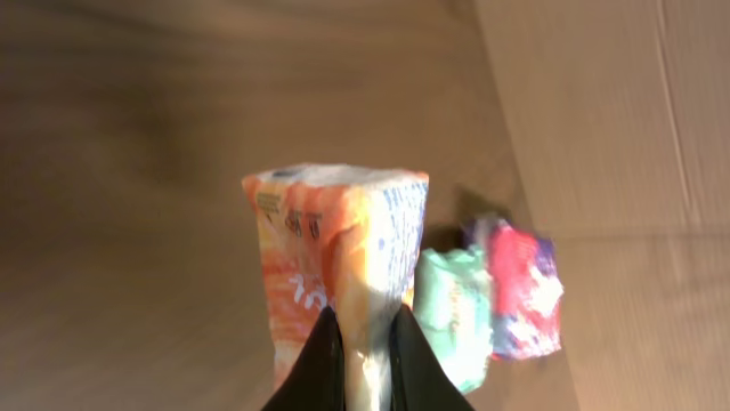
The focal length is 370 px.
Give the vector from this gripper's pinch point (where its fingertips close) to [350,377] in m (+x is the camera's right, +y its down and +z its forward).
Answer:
(-0.002, 0.000, -0.020)

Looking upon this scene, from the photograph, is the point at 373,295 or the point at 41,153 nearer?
the point at 373,295

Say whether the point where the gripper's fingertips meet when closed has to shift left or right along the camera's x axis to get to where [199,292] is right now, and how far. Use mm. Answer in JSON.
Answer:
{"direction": "left", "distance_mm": 85}

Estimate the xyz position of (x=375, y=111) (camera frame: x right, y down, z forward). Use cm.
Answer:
(1.2, -7.8, 31.2)

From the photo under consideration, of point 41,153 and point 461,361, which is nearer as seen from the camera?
point 41,153

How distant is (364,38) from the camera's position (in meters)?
0.315

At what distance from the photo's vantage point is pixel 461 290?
29.7cm

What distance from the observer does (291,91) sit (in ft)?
0.827

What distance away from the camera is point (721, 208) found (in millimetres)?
396

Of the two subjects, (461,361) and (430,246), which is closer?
(461,361)

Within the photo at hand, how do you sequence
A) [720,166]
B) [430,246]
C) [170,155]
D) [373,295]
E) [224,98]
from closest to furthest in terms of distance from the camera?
[373,295]
[170,155]
[224,98]
[430,246]
[720,166]

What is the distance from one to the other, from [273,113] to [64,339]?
6.26 inches

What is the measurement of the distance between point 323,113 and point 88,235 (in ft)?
0.537

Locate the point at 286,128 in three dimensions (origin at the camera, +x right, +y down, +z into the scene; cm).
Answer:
(-5.0, -5.0, 24.6)

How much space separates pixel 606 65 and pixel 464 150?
0.623 feet

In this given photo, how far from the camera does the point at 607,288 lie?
1.586 feet

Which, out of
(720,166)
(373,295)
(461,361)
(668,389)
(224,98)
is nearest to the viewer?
(373,295)

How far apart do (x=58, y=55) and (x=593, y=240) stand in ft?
1.801

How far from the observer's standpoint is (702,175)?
0.397m

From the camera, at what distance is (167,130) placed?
0.631 feet

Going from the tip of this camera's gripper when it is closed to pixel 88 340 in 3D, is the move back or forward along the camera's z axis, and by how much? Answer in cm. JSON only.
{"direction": "forward", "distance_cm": 6.3}

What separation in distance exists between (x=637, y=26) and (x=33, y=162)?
0.520 meters

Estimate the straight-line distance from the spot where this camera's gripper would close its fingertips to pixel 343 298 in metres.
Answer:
0.025

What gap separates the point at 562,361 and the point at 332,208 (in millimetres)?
590

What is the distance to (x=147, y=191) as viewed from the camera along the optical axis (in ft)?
0.597

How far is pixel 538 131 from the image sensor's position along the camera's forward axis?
478 millimetres

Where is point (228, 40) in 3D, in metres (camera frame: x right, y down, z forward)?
(-0.081, -0.099, 0.223)
